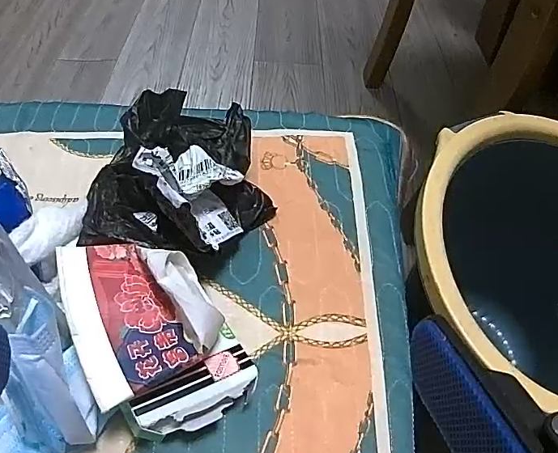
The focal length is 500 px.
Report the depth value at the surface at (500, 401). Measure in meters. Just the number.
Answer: 0.081
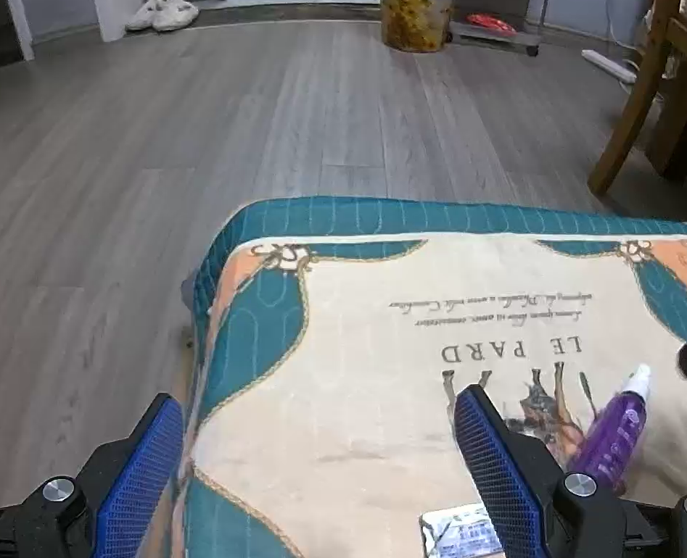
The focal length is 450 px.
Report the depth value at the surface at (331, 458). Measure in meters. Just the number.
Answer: 0.242
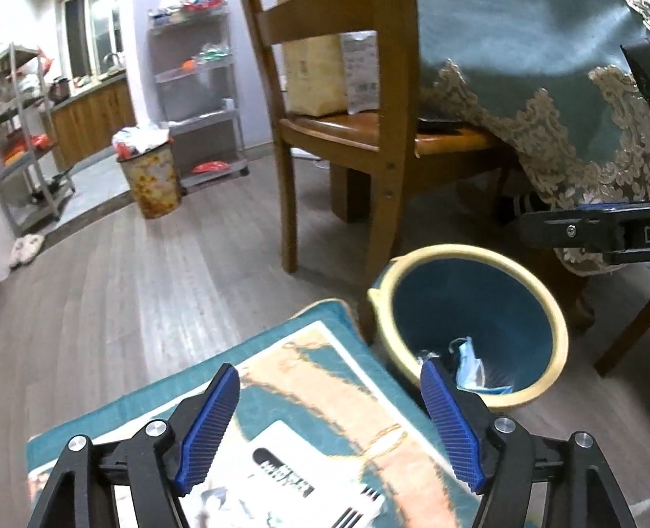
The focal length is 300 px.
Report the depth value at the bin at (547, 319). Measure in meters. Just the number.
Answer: 0.324
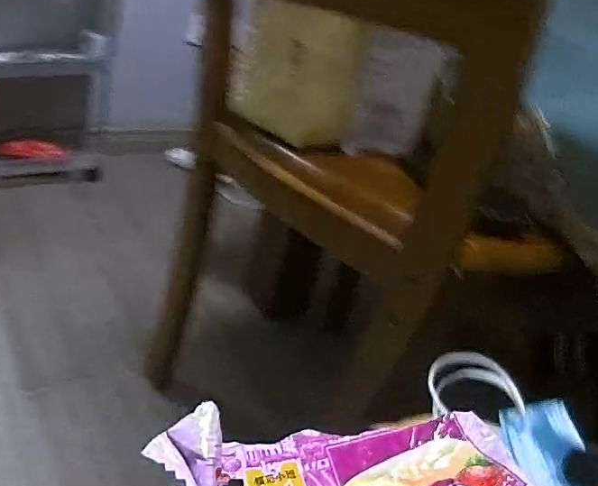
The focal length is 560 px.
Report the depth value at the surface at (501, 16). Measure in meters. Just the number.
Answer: 0.326
